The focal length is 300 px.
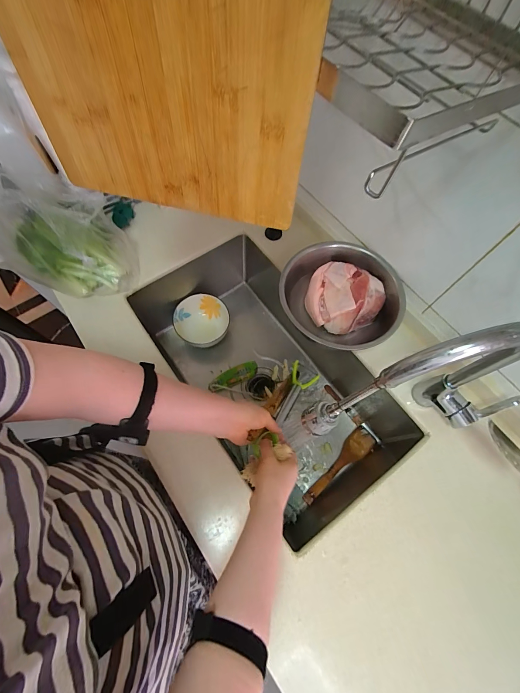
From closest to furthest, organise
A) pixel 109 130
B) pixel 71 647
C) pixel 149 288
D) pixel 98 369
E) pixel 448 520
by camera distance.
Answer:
pixel 71 647 < pixel 109 130 < pixel 98 369 < pixel 448 520 < pixel 149 288

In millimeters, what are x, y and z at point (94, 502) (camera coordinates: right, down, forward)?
(-185, 174, 337)

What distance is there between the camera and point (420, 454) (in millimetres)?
567

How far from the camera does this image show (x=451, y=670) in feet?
1.456

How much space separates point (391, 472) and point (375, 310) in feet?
1.037

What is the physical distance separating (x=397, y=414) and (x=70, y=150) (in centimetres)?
81.2

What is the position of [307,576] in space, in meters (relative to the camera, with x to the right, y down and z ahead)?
(0.078, 0.374, 0.491)

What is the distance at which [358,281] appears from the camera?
62.5cm

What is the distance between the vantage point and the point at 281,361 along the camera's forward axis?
88.9cm

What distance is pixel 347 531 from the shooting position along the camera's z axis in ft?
1.684

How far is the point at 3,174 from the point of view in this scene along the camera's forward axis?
0.509 metres

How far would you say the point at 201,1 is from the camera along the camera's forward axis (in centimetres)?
20.1

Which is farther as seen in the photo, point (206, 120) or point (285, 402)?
point (285, 402)

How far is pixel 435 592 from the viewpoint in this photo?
0.482 meters

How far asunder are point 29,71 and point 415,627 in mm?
817

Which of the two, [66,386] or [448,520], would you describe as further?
[448,520]

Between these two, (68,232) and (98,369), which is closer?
(98,369)

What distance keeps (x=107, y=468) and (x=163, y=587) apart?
166 mm

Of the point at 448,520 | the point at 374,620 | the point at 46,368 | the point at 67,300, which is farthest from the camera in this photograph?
the point at 67,300

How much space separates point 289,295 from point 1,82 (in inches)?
27.40

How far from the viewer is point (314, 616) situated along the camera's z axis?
0.472 meters

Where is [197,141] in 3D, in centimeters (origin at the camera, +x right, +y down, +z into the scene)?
(-5.7, -18.5, 27.3)

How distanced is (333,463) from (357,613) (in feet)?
1.054
